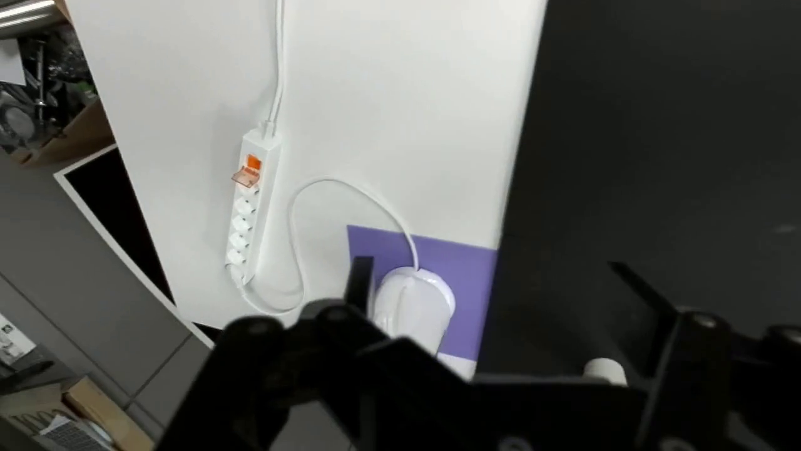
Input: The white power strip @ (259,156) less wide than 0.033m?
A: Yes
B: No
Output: B
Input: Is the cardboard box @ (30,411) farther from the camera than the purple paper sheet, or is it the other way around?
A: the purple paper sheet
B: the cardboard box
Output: B
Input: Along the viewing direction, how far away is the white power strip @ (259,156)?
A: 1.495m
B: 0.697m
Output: B
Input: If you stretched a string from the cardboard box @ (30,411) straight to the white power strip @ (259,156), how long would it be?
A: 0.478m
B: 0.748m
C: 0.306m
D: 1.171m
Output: D
